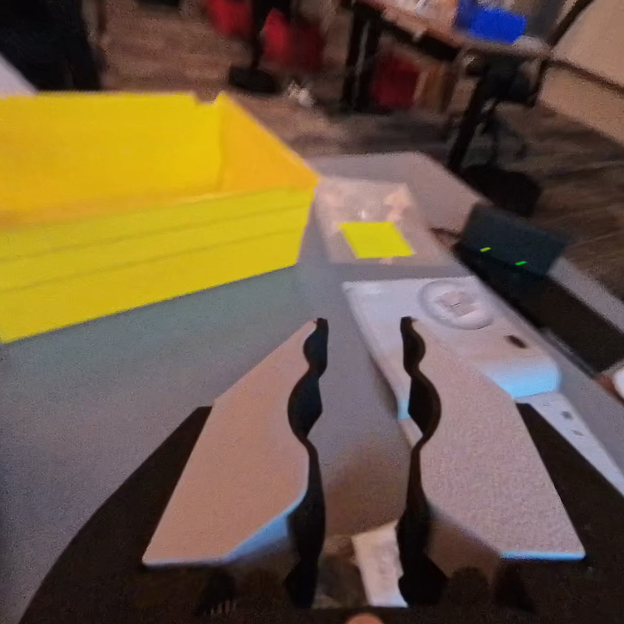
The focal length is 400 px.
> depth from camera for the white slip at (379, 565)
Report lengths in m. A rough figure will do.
Maybe 0.2 m.
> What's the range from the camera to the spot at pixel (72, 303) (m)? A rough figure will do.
Maybe 0.4 m.
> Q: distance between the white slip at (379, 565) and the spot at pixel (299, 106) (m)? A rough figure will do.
3.2 m or so.
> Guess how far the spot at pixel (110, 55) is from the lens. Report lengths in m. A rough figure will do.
It's about 3.2 m away.
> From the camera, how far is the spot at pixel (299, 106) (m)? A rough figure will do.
It's about 3.0 m away.
